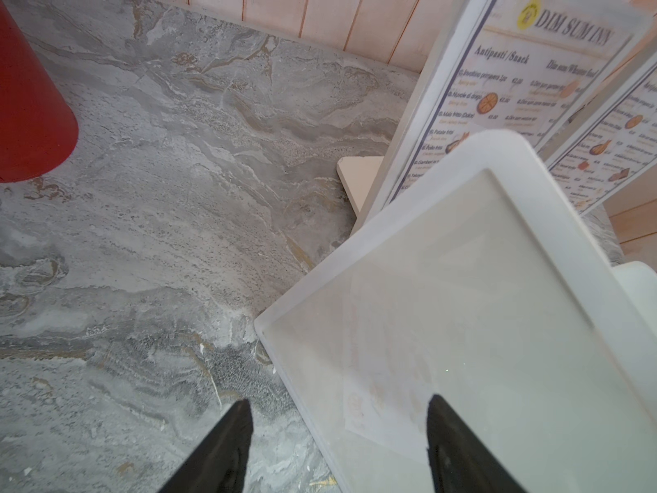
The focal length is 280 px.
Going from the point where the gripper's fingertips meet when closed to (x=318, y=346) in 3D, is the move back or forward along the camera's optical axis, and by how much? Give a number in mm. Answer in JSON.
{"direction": "forward", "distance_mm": 78}

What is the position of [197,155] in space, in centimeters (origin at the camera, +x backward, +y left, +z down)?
(-27.3, 12.6, -8.1)

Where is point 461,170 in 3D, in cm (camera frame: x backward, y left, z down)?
(-8.7, -4.2, -2.3)

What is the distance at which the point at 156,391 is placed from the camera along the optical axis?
0.20m

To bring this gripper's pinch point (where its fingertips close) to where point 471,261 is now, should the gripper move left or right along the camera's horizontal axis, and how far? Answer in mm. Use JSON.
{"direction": "right", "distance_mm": 45}

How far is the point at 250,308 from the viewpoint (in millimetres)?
243

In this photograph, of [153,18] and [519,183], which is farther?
[153,18]

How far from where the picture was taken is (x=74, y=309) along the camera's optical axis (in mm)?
206

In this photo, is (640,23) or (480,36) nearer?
(480,36)

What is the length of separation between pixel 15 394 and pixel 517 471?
0.936 feet

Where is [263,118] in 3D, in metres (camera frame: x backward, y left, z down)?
(-0.311, 0.071, -0.132)

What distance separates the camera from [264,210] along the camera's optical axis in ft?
0.91

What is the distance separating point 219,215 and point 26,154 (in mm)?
133

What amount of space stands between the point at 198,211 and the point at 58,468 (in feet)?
0.61

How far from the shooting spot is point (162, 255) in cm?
23.6

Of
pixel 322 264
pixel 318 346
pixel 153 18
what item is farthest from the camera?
pixel 153 18

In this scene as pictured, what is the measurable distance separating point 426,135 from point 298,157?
0.502 feet

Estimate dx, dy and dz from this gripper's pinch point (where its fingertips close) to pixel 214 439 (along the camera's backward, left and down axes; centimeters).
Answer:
(2.0, 3.4, -0.4)

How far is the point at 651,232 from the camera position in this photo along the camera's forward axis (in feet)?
1.59

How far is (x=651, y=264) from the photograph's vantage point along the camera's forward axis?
48.5 centimetres

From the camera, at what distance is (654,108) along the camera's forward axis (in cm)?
26.2

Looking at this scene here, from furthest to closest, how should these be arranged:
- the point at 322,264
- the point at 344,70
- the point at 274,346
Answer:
the point at 344,70, the point at 274,346, the point at 322,264

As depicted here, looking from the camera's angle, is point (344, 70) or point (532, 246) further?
point (344, 70)

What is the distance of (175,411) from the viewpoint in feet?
0.67

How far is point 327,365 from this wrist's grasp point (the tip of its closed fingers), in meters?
0.08

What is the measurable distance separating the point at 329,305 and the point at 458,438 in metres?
0.09

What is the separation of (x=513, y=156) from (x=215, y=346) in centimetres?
23.0
